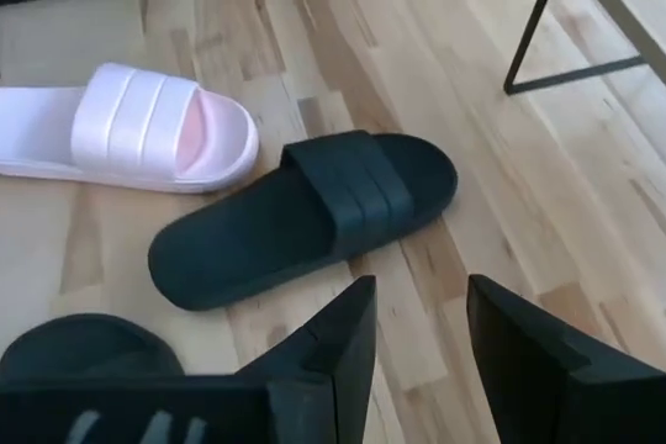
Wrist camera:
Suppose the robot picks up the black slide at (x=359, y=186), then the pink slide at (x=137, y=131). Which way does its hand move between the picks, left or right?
left
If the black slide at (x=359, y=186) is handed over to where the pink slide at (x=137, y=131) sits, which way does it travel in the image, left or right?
left
